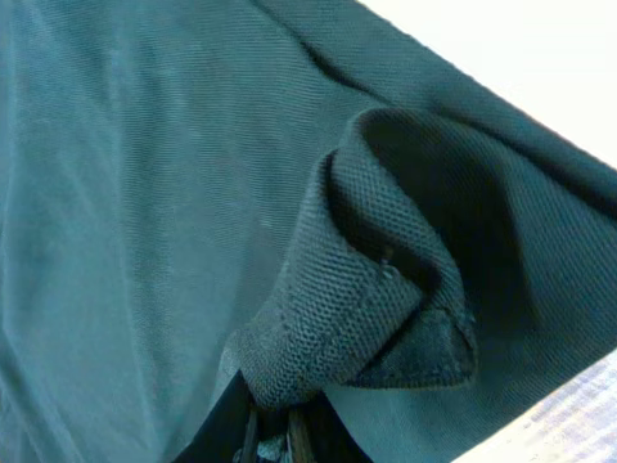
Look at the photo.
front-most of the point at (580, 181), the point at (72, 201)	The point at (580, 181)
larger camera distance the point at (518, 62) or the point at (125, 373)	The point at (125, 373)
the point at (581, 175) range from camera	9.0 centimeters
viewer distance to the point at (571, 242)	9.4 centimeters
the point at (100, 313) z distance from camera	23.0 centimeters
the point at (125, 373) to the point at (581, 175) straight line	23.7 centimeters
